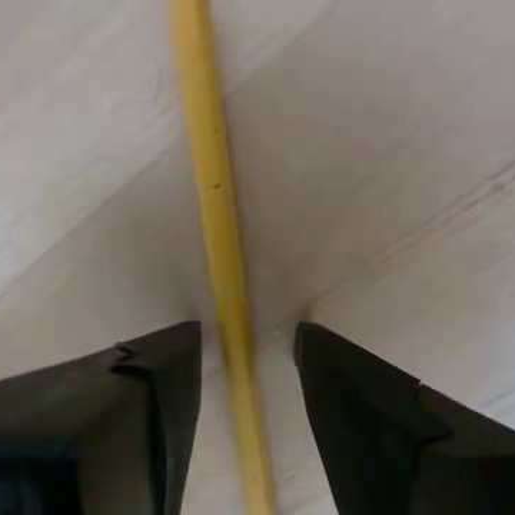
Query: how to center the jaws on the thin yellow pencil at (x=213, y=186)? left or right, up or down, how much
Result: 7 mm to the left; 38 mm up
